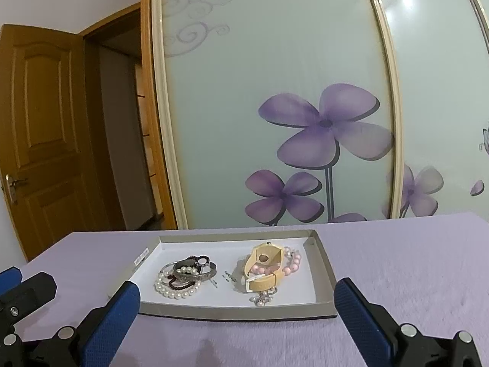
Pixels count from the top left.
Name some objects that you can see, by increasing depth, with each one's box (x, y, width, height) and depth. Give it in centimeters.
- white shallow tray: [109, 230, 228, 91], 28.4 cm
- beige wristwatch: [244, 242, 40, 50], 34.2 cm
- white pearl bracelet: [155, 263, 46, 36], 35.0 cm
- pink bead bracelet: [249, 247, 53, 29], 35.5 cm

